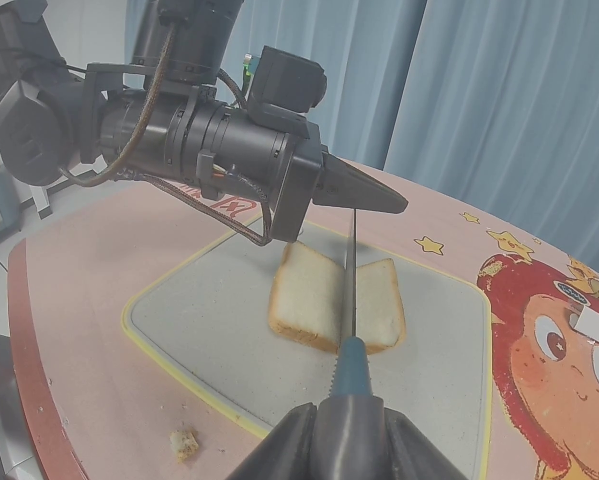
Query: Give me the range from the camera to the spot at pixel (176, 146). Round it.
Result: It's 14 cm away.
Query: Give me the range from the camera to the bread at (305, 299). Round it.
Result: It's 16 cm away.
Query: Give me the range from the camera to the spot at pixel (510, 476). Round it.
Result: It's 7 cm away.
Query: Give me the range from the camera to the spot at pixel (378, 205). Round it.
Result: It's 18 cm away.
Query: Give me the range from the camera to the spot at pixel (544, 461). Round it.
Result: It's 7 cm away.
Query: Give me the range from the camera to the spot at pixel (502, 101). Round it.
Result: It's 61 cm away.
